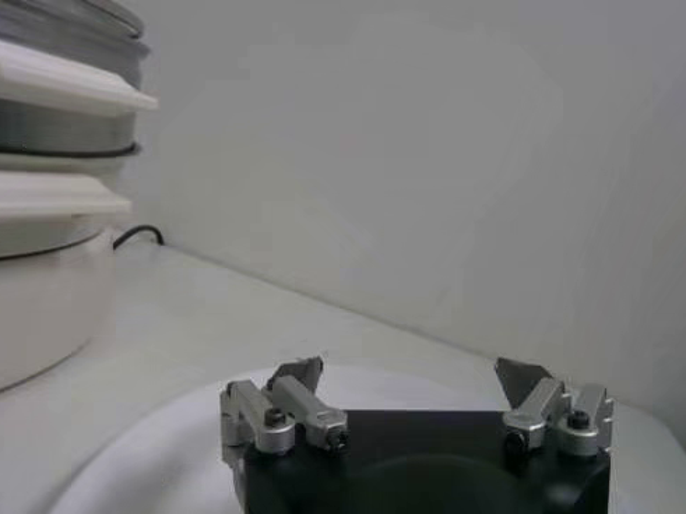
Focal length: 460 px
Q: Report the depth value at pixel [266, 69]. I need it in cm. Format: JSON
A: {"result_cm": 53.8}
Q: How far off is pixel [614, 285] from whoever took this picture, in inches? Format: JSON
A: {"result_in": 17.6}
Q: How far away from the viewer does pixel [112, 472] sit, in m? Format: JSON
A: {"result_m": 0.228}
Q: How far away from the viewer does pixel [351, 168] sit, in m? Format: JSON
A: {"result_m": 0.518}
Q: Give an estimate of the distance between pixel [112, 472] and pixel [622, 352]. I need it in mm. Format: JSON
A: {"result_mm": 467}
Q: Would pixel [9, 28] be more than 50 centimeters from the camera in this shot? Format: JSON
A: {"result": false}
